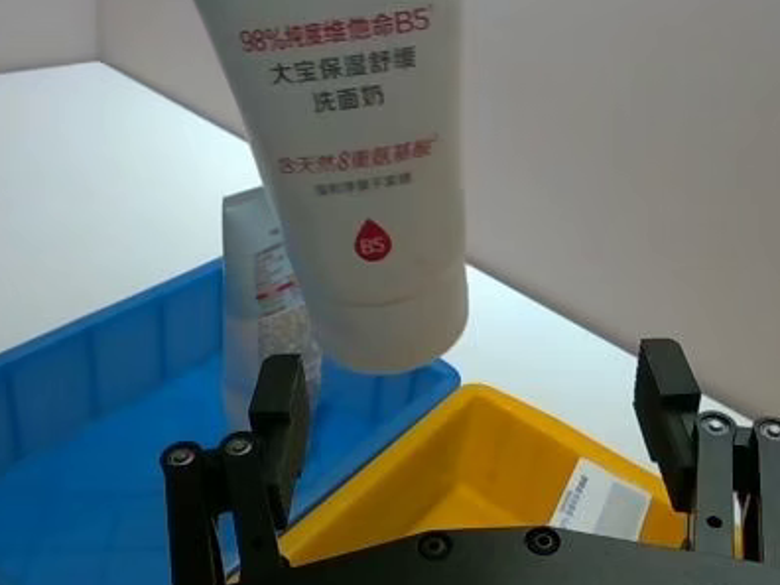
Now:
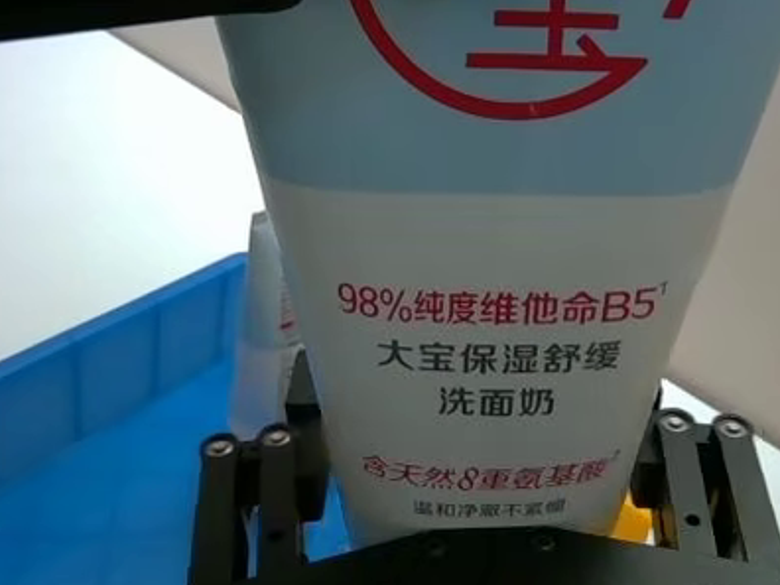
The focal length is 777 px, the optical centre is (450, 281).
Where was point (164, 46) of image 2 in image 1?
[179, 85]
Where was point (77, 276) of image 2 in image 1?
[99, 284]
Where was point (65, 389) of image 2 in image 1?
[83, 369]
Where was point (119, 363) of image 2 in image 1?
[130, 348]
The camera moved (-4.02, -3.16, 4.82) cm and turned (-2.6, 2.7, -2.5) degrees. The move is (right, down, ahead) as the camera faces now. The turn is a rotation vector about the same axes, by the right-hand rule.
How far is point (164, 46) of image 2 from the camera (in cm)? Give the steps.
Match in image 1: (179, 85)
Lens distortion: small
Without the rotation = (179, 85) rotated by (2.6, -2.7, 2.5) degrees = (143, 30)
Disparity in x = 143 - 164 = -21 px
Pixels from centre = 143 - 450 = -307 px
Depth = (focal length * move right - pixels from centre * move ahead) / disparity = (777 * (-4.02) - (-307) * 4.82) / (-21) = (-3123.54 - (-1479.74)) / (-21) = -1643.8 / (-21) = 78.3 cm
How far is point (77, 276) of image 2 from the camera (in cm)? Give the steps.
Match in image 1: (99, 284)
Lens distortion: small
Without the rotation = (99, 284) rotated by (2.6, -2.7, 2.5) degrees = (54, 232)
Disparity in y = 232 - 276 = -44 px
Pixels from centre = 232 - 281 = -49 px
Depth = (focal length * move down - pixels from centre * move ahead) / disparity = (777 * (-3.16) - (-49) * 4.82) / (-44) = (-2455.32 - (-236.18)) / (-44) = -2219.14 / (-44) = 50.4 cm
